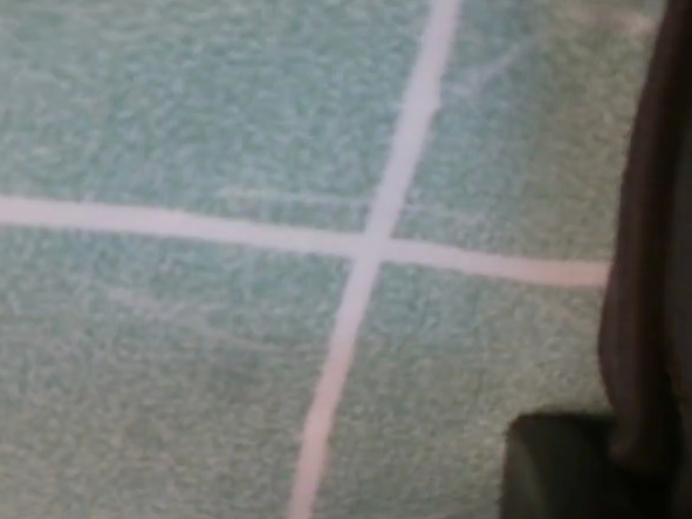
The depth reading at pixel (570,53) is 95 mm.
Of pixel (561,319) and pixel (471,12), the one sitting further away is pixel (561,319).
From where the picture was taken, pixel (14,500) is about 105 mm away.
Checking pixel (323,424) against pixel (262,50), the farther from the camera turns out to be pixel (323,424).
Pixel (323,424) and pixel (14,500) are 32 mm apart.
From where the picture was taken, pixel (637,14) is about 95 mm away.
